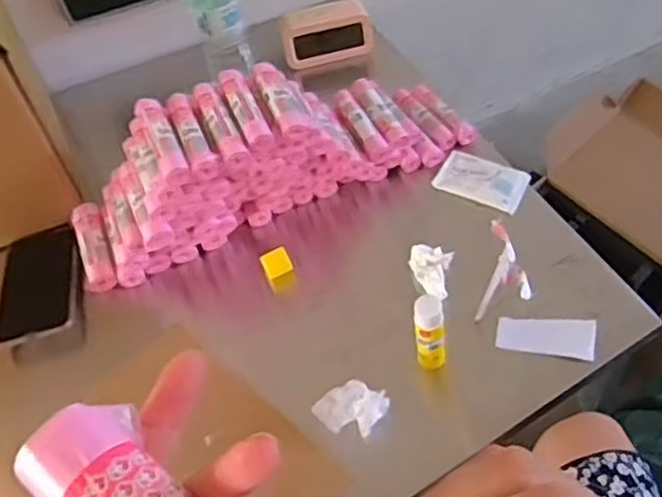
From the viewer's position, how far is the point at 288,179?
2.884 ft

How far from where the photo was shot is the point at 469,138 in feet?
3.267

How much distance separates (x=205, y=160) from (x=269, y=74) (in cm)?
14.7

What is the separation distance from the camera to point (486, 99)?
6.019 ft

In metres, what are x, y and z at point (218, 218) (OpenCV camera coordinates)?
(-0.129, -0.040, 0.894)

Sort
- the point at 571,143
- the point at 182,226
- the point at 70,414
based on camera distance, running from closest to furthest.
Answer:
the point at 70,414, the point at 182,226, the point at 571,143

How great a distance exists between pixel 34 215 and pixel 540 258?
631mm

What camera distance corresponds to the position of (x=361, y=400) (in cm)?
73.4

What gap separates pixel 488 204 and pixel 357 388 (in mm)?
322

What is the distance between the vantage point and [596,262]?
0.845 m

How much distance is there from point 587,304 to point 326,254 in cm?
39.5

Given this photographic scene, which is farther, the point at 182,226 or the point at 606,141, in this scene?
the point at 606,141

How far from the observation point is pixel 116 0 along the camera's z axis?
3.555 ft

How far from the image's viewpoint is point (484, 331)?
0.807 m

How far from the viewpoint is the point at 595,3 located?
6.056 ft

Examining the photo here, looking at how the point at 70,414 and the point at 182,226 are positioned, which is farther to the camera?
the point at 182,226

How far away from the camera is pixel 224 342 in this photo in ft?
3.296

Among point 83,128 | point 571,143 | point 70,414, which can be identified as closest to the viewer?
point 70,414

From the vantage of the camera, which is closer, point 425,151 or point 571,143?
point 425,151

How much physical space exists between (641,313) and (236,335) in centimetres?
54.3

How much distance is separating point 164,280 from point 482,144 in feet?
1.547

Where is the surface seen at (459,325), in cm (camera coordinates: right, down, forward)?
(15.6, 9.1, 82.0)

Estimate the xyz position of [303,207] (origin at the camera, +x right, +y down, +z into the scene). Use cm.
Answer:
(-3.0, -5.8, 97.5)
